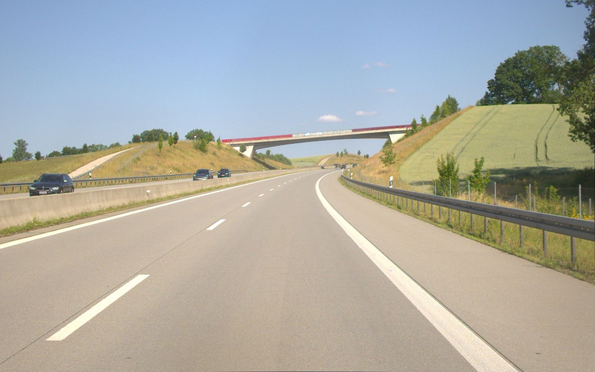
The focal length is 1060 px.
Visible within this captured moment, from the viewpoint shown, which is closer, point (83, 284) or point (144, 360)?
point (144, 360)

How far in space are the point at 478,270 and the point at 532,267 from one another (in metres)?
1.15

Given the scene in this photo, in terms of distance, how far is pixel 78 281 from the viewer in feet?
47.4

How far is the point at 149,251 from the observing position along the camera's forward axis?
19.8m

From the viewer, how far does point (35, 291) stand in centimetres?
1332

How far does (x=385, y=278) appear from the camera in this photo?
1529 centimetres

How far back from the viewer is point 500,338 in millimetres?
9899

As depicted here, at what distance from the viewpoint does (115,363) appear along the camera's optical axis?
8534 mm

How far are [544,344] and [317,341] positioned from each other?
203cm

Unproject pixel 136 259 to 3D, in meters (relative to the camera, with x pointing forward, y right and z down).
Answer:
(18.07, -2.71, 1.31)

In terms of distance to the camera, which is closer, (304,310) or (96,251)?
(304,310)

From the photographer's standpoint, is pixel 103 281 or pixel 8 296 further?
pixel 103 281

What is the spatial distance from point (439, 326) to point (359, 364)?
2.16 meters

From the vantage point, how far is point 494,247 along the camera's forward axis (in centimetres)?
2178

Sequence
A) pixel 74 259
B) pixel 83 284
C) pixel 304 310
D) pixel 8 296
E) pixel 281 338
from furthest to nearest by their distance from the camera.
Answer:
pixel 74 259 > pixel 83 284 > pixel 8 296 > pixel 304 310 > pixel 281 338

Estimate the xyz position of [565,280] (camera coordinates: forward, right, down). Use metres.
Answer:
(15.09, 3.84, 1.39)

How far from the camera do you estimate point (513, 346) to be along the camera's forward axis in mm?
9389

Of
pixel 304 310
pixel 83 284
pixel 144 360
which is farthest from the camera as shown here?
pixel 83 284

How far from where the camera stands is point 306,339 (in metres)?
9.67

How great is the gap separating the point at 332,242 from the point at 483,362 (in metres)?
14.0

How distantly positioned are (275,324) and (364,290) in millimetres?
3198

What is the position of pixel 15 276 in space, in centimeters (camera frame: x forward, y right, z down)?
(1521, -401, 134)

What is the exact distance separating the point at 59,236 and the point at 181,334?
14.5 metres
